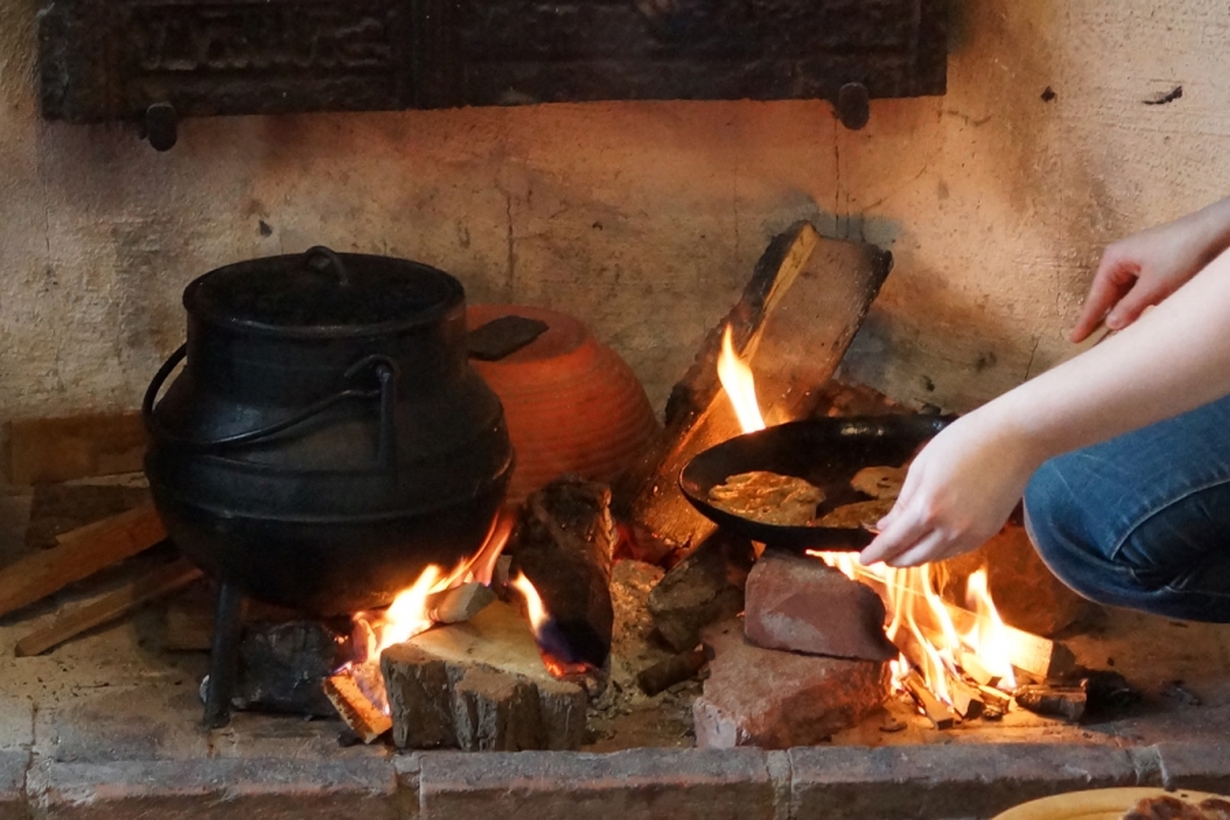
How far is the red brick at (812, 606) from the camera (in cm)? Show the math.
Endpoints: (744, 626), (897, 648)
Real size ~ 24.6 cm
Apparent size = sqrt((897 - 744)**2 + (648 - 626)**2) = 155 px
Focal length ~ 1520 px
Distance = focal length * real size / apparent size = 1520 * 24.6 / 155 = 241.2 cm
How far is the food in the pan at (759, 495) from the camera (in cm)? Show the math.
Endpoints: (710, 488), (816, 510)
Real size ~ 18.7 cm
Apparent size = sqrt((816 - 710)**2 + (510 - 488)**2) = 108 px
Distance = focal length * real size / apparent size = 1520 * 18.7 / 108 = 263.2 cm
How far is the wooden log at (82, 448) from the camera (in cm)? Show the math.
Endpoints: (0, 455), (145, 441)
Real size ~ 29.6 cm
Apparent size = sqrt((145 - 0)**2 + (455 - 441)**2) = 146 px
Distance = focal length * real size / apparent size = 1520 * 29.6 / 146 = 308.2 cm
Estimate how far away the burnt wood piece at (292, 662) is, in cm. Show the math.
Endpoints: (238, 659), (351, 658)
Real size ~ 18.2 cm
Apparent size = sqrt((351 - 238)**2 + (659 - 658)**2) = 113 px
Distance = focal length * real size / apparent size = 1520 * 18.2 / 113 = 244.8 cm
